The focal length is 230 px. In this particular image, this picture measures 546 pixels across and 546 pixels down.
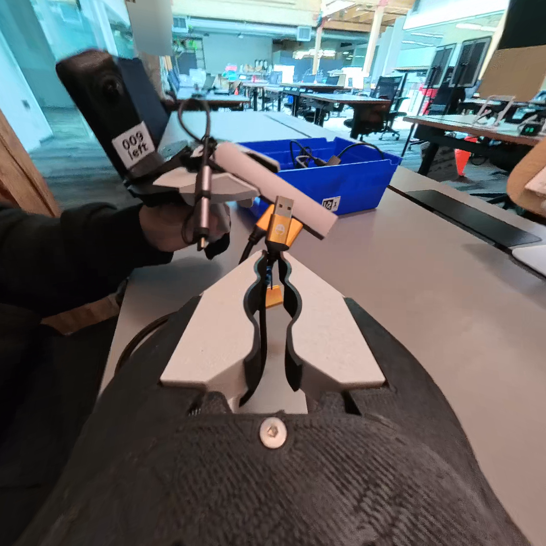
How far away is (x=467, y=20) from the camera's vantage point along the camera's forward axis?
449.7 centimetres

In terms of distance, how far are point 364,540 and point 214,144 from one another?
0.21 metres

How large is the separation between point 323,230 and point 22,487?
318mm

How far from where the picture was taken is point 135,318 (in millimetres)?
257

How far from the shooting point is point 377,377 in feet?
0.21

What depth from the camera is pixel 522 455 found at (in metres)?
0.17

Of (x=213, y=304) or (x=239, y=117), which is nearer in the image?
(x=213, y=304)

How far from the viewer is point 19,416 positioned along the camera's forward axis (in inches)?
8.65

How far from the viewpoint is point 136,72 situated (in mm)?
1046

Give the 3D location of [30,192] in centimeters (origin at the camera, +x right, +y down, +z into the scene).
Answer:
(-64.7, -21.5, 61.0)

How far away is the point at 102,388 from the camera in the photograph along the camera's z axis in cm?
19.9

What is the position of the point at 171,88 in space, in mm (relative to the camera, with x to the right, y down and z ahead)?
(-1182, -2152, 2678)

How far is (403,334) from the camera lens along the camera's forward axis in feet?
0.83

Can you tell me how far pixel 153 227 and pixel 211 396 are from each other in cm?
23.4

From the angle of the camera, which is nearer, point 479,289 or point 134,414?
point 134,414

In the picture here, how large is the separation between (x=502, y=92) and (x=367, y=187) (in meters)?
1.78

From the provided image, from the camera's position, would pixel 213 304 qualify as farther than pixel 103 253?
No

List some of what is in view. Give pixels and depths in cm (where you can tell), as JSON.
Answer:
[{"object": "orange-shelled cable", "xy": [279, 227]}, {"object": "desk", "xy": [413, 266], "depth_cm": 34.7}]
